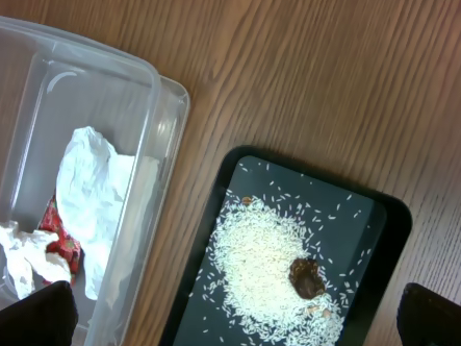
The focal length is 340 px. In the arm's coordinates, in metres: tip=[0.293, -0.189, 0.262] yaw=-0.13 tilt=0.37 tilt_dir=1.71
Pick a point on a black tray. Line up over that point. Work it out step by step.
Black tray: at (387, 216)
Going straight down, the gripper lands at: (262, 191)
Offset right in the image ≈ 0.131 m
Offset up in the image ≈ -0.024 m
Image right, in the arm's axes = (cos(yaw), sin(yaw)) = (cos(-0.13), sin(-0.13)) = (0.992, -0.130)
Image up, in the arm's axes = (-sin(yaw), cos(yaw)) = (0.130, 0.992)
Move = offset right × image right + offset up × image up = 0.131 × (0.992, -0.130) + (-0.024) × (0.130, 0.992) = (0.127, -0.041) m
New position = tip + move = (0.293, -0.189) + (0.127, -0.041) = (0.420, -0.230) m
Length of the move = √(0.127² + (-0.041)²) = 0.133 m
Lined up already (within 0.02 m)? 0.133 ≥ 0.02, so no
